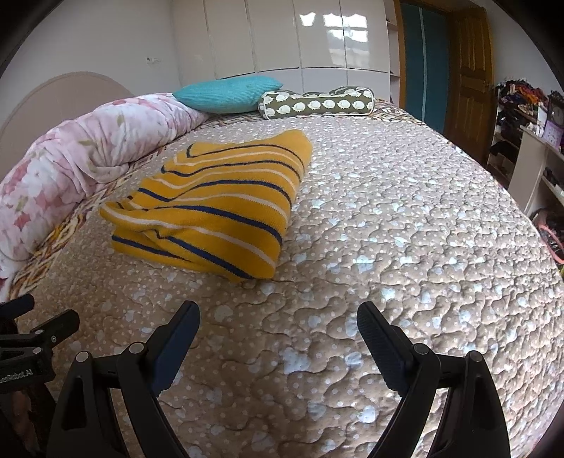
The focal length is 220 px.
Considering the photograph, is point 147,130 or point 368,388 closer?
point 368,388

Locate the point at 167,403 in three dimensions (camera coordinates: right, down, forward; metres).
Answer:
(-0.074, 0.108, 0.102)

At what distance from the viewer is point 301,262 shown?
183mm

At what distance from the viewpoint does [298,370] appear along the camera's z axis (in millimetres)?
118

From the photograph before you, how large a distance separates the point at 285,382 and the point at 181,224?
0.150 metres

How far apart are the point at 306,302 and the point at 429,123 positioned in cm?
344.8

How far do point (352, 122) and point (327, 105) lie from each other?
0.479 ft

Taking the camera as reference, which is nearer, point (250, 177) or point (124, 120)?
point (250, 177)

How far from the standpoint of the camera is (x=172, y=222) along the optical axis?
0.175m

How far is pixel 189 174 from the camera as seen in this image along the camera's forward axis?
0.247m

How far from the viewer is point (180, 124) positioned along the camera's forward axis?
0.668 m

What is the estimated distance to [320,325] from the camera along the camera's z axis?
139mm

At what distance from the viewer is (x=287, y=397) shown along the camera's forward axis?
0.346 ft

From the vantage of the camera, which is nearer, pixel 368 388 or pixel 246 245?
pixel 368 388

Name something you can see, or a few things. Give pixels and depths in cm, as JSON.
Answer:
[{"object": "teal pillow", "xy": [229, 93], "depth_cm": 65.2}, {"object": "olive bolster", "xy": [317, 102], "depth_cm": 61.8}]

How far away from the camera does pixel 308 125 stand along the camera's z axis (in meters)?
0.522

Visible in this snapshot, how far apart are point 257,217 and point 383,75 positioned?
224.5 cm

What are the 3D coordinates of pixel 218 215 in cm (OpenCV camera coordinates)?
(-5.1, -2.3, 17.6)
